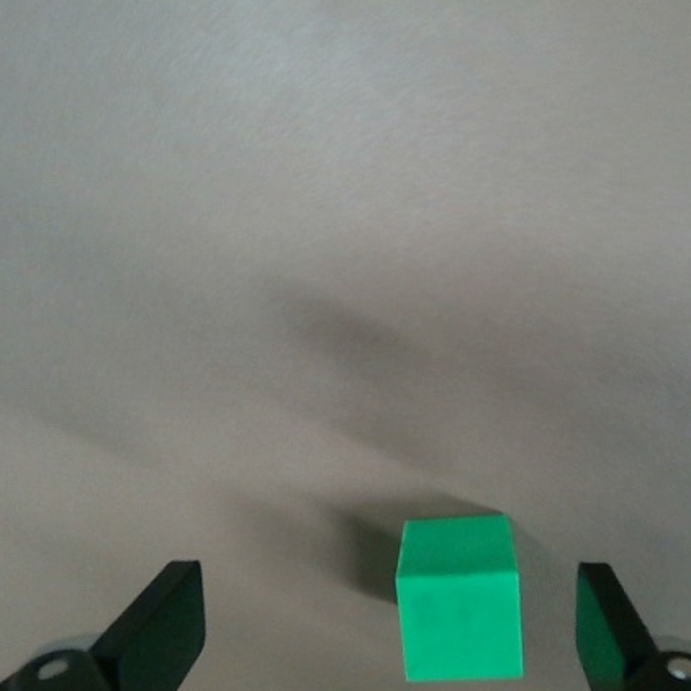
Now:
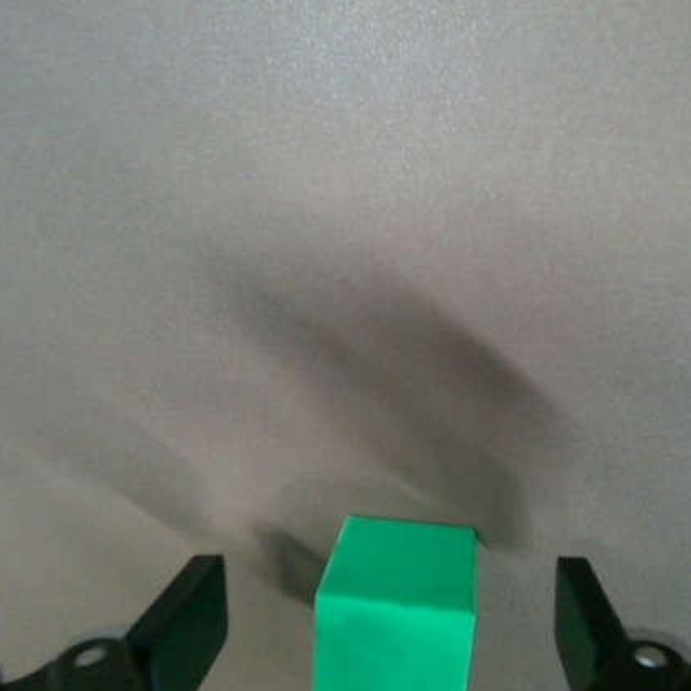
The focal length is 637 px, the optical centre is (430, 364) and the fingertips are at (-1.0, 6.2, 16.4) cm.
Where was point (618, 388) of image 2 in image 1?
[598, 386]
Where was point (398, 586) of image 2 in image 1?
[456, 562]
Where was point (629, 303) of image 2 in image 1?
[596, 318]
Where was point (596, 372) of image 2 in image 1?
[580, 375]
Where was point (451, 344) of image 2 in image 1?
[464, 366]
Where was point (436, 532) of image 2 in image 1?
[478, 521]
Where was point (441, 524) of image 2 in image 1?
[480, 514]
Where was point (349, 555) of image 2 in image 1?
[414, 547]
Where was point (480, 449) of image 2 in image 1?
[499, 446]
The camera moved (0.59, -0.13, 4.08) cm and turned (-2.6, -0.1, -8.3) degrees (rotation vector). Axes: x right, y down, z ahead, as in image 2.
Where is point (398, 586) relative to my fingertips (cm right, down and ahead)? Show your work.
In image 1: (456, 562)
Lens distortion: small
With the camera's turn undone = (456, 562) rotated by (2.6, 0.1, 8.3) degrees = (430, 533)
Disparity in y = 533 - 586 = -53 px
Pixels from centre = 533 - 364 = 169 px
Depth = (focal length × move down - pixels from centre × move ahead) / disparity = (637 × (-0.13) - 169 × 4.08) / (-53) = (-82.81 - 689.52) / (-53) = -772.33 / (-53) = 14.6 cm
Right of the camera = (x - centre x) × depth / focal length = (398 - 430) × 14.6 / 637 = -0.7 cm
Down from the camera = (y - centre y) × depth / focal length = (586 - 364) × 14.6 / 637 = 5.1 cm
Offset = (right, down, depth) - fingertips = (-0.7, 5.1, 14.6) - (-1.0, 6.2, 16.4) = (0.3, -1.1, -1.8) cm
Would closing now pinch that exact spot? maybe
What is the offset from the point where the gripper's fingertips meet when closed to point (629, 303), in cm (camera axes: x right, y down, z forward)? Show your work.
In image 1: (596, 318)
Lens distortion: small
With the camera's turn undone = (596, 318) rotated by (2.6, 0.1, 8.3) degrees = (605, 314)
Disparity in x = 605 - 629 = -24 px
Pixels from centre = 605 - 430 = 175 px
Depth = (focal length × move right - pixels from centre × move ahead) / disparity = (637 × 0.59 - 175 × 4.08) / (-24) = (375.83 - 714) / (-24) = -338.17 / (-24) = 14.1 cm
Right of the camera = (x - centre x) × depth / focal length = (629 - 430) × 14.1 / 637 = 4.4 cm
Down from the camera = (y - centre y) × depth / focal length = (303 - 364) × 14.1 / 637 = -1.4 cm
Offset = (right, down, depth) - fingertips = (4.4, -1.4, 14.1) - (-1.0, 6.2, 16.4) = (5.4, -7.6, -2.3) cm
Would closing now pinch that exact spot? no
